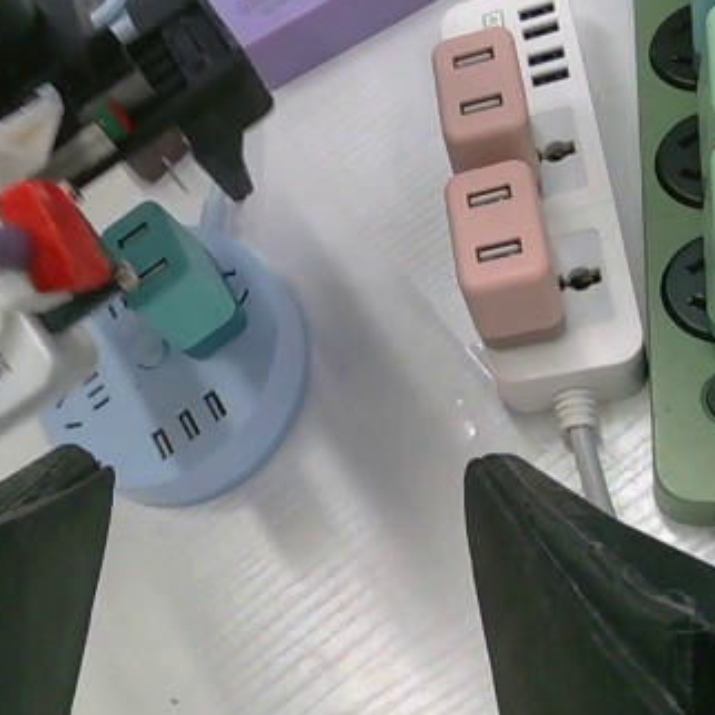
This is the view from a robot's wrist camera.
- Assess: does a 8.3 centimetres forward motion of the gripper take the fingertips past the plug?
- no
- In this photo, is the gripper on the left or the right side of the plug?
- right
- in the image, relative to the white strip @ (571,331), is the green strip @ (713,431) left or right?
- right
